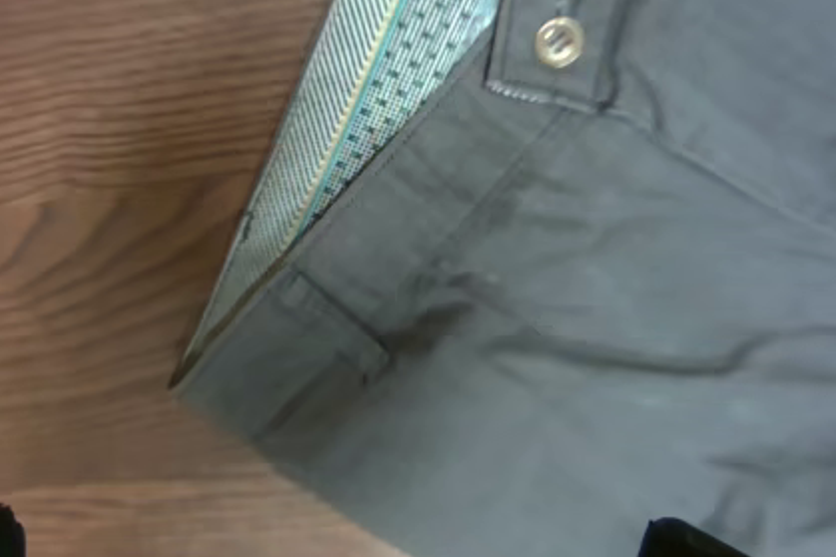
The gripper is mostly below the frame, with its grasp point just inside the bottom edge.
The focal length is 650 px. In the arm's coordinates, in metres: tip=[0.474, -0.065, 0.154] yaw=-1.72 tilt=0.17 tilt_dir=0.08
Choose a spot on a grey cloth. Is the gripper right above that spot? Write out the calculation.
Grey cloth: pixel (607, 324)
Going straight down, the gripper lands at: (348, 285)
Gap right in the image: about 0.100 m
Gap up in the image: about -0.014 m
Image right, in the arm's axes = (cos(yaw), sin(yaw)) = (cos(-1.72), sin(-1.72)) = (-0.149, -0.989)
Image up, in the arm's axes = (-sin(yaw), cos(yaw)) = (0.989, -0.149)
Move = gap right * image right + gap up * image up = 0.100 * (-0.149, -0.989) + (-0.014) * (0.989, -0.149) = (-0.029, -0.097) m
New position = tip + move = (0.474, -0.065) + (-0.029, -0.097) = (0.445, -0.162) m
Length of the move = sqrt((-0.029)^2 + (-0.097)^2) = 0.101 m
Lined up (within 0.02 m)? 0.101 >= 0.02, so no
